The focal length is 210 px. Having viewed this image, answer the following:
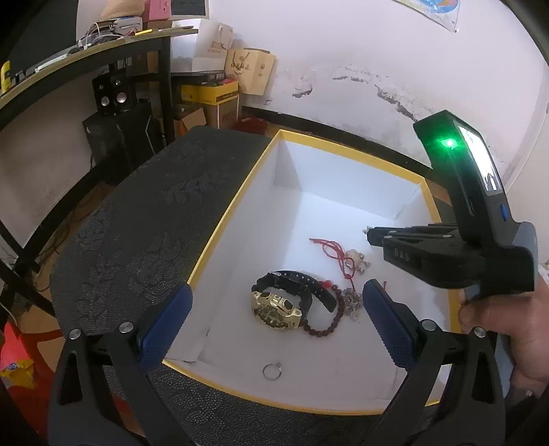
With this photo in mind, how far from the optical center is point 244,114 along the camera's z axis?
4.726ft

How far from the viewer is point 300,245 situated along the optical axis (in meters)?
0.29

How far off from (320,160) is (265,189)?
0.310 ft

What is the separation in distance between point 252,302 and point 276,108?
5.265 feet

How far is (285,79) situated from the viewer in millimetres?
1284

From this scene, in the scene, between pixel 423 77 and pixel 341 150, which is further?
pixel 423 77

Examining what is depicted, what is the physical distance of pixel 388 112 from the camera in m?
1.21

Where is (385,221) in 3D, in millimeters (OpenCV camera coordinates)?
(196, -1, 339)

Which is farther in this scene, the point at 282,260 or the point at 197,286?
the point at 282,260

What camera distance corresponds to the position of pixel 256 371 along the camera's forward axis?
17.6 centimetres

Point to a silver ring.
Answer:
[273, 370]

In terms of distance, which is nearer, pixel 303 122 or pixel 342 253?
pixel 342 253

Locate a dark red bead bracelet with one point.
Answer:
(326,319)

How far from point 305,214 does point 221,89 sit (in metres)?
1.06

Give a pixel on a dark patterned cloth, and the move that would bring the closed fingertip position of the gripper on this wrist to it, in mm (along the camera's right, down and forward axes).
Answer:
(137, 226), offset (-211, -28, 143)

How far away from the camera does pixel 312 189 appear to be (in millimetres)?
350

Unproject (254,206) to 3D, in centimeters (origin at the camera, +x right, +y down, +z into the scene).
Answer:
(-2.7, -2.0, 26.4)

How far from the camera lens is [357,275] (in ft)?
0.88

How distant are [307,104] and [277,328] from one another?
61.57 inches

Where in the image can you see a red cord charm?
(336, 254)

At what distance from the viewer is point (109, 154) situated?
76.0 cm
